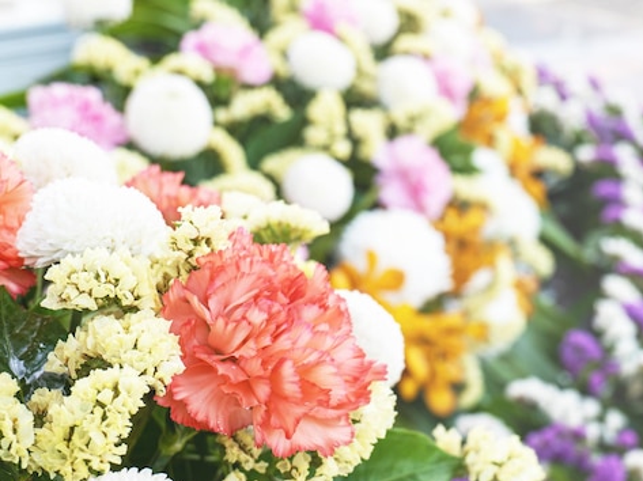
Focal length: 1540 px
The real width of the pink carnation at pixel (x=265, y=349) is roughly 6.7cm.
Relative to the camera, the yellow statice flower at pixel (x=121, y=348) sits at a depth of 44.7cm.
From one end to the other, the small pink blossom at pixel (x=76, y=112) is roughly 5.6cm.
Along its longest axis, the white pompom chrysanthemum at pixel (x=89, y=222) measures 4.4cm.
